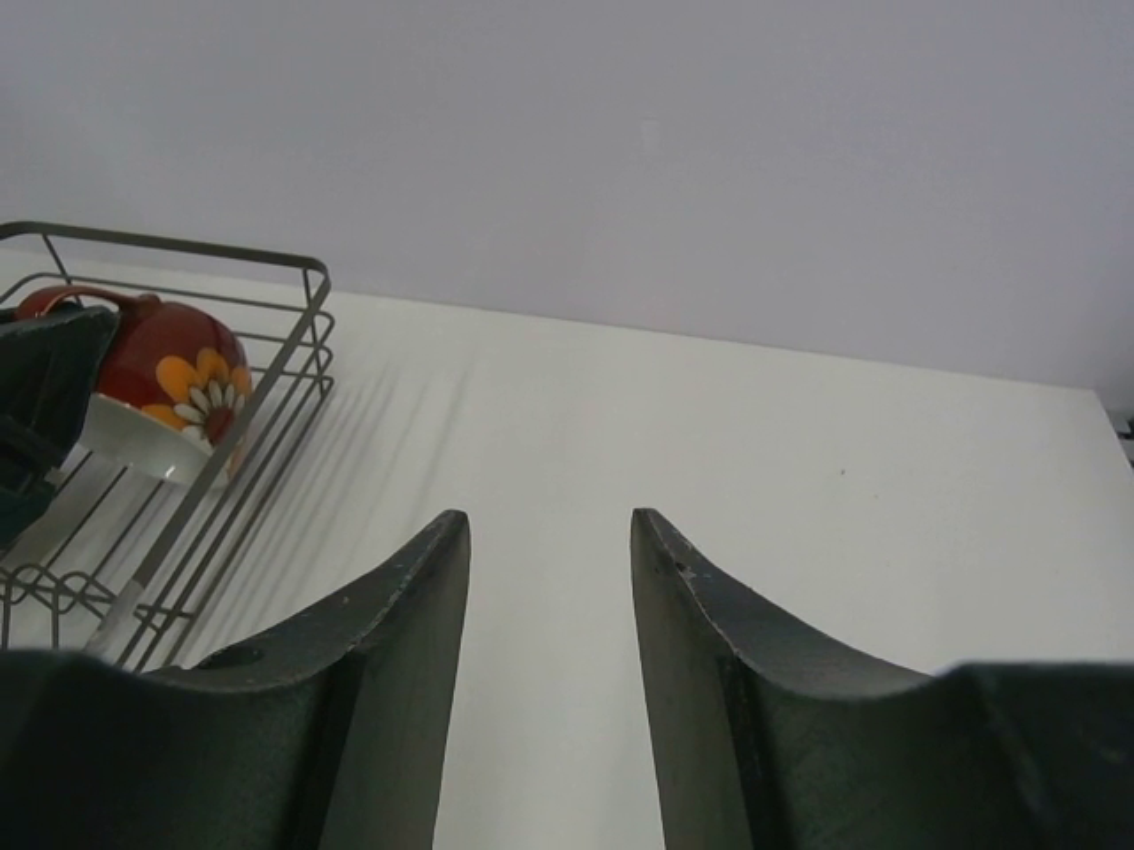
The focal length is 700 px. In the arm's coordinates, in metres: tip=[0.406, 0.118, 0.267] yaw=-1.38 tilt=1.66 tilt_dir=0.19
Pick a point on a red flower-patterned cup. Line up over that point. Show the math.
Red flower-patterned cup: at (174, 381)
Where the gripper would land: (548, 846)
Error right in the picture ≈ -0.198 m
Error up in the picture ≈ 0.184 m
Picture right, in the arm's axes = (cos(yaw), sin(yaw)) = (cos(-1.38), sin(-1.38)) = (0.190, -0.982)
Picture up, in the arm's axes = (-sin(yaw), cos(yaw)) = (0.982, 0.190)
Move = error right * picture right + error up * picture up = -0.198 * (0.190, -0.982) + 0.184 * (0.982, 0.190) = (0.143, 0.229) m
Goal = tip + move = (0.406, 0.118) + (0.143, 0.229) = (0.549, 0.347) m
Length of the move = sqrt(0.143^2 + 0.229^2) = 0.270 m
Already lined up (within 0.02 m)? 0.270 >= 0.02, so no
